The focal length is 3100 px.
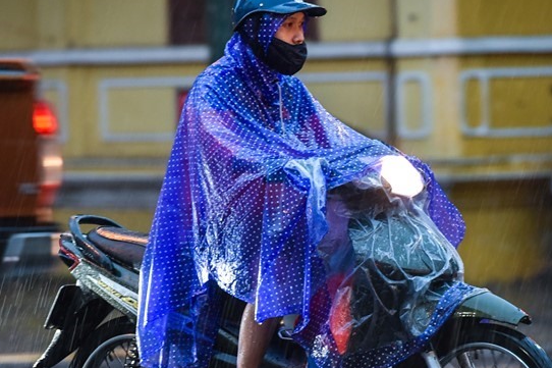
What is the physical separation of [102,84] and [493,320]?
58.6ft

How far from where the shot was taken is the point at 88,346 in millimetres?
11537

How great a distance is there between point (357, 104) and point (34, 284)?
4114 millimetres

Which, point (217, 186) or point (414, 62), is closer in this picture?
point (217, 186)

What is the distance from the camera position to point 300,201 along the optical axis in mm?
9922

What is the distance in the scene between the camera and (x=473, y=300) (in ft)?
32.9

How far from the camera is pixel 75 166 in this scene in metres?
27.5

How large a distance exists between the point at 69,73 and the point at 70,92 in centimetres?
17

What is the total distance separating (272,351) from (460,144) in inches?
617

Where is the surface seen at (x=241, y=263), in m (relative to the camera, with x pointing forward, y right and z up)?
(10.21, -0.11, -0.26)

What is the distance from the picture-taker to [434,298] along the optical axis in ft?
32.8

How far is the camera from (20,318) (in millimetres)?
21668

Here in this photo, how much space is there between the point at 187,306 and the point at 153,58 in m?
17.0

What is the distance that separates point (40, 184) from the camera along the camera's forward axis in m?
16.6

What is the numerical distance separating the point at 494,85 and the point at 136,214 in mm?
3357

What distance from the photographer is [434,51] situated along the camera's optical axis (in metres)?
26.0

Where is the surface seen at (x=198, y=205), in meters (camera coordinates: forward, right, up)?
(10.53, -0.26, -0.07)

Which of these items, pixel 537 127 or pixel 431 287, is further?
pixel 537 127

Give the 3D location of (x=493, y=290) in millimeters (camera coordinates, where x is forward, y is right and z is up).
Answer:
(24047, 1686, -821)

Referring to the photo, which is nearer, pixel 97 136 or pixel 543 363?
pixel 543 363

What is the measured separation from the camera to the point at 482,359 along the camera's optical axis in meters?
10.1
